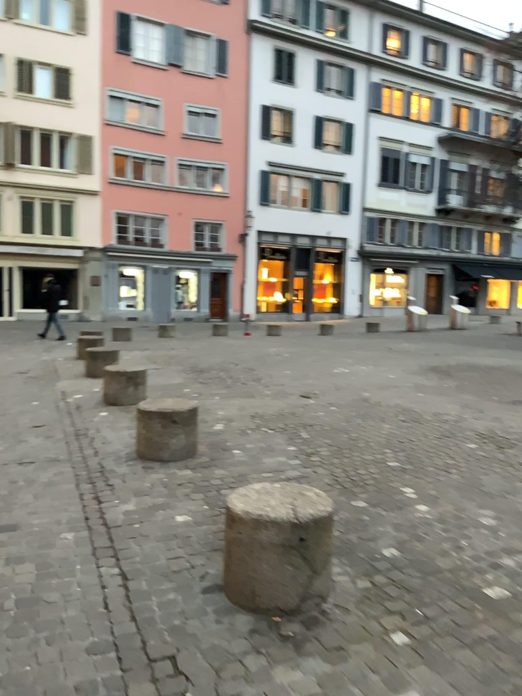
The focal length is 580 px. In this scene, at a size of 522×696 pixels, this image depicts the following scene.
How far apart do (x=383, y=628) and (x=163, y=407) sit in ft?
8.42

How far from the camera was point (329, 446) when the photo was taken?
469 centimetres

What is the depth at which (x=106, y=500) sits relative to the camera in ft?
11.6

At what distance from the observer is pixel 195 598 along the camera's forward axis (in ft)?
8.12

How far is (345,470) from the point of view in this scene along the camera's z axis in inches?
165

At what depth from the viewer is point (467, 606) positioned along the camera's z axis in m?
2.47

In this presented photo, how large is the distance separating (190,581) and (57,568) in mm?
632

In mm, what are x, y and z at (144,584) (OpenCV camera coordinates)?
(-514, 1083, 2576)

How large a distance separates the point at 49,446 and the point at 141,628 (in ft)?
8.10

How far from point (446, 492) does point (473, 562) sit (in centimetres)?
98

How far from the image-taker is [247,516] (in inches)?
96.0

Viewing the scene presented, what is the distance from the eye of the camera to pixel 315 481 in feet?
13.1

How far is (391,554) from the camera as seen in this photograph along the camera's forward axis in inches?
114

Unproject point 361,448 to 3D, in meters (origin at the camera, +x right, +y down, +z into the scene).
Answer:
(0.82, 0.87, 4.66)

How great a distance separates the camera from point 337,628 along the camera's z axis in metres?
2.28

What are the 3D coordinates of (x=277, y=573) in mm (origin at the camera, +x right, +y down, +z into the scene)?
(71, 946, 2355)

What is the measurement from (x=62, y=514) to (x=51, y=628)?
1102mm
